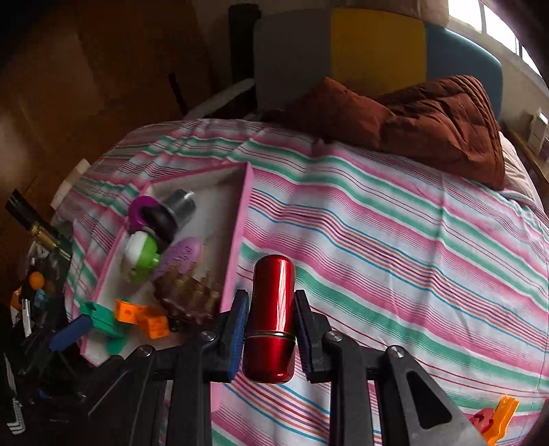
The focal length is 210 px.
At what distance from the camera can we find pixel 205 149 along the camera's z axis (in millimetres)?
383

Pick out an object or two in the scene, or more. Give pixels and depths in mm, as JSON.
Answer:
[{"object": "red metallic cylinder", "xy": [270, 308], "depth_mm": 100}, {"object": "striped bedspread", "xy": [394, 247], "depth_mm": 205}, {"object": "tray", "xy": [237, 240], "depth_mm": 207}]

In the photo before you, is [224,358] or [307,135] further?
[307,135]

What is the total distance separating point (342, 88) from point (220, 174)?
0.245m

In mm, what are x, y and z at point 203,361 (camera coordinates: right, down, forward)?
(-25, 45, 66)

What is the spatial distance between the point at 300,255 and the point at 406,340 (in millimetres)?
138

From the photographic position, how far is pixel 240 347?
87 mm

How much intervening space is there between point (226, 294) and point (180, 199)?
13.7 cm

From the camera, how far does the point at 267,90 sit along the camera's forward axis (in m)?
0.799

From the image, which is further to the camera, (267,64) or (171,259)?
(267,64)

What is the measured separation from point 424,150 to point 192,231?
1.227ft

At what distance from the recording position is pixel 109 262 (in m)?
0.226

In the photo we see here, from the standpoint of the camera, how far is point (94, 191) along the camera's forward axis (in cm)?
42.9

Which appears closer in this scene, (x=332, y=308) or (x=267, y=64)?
(x=332, y=308)

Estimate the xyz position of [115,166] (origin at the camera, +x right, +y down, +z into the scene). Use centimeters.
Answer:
(-47.1, -22.3, 48.8)

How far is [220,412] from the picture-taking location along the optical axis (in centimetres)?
13.6

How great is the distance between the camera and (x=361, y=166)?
0.278 m

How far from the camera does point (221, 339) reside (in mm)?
77
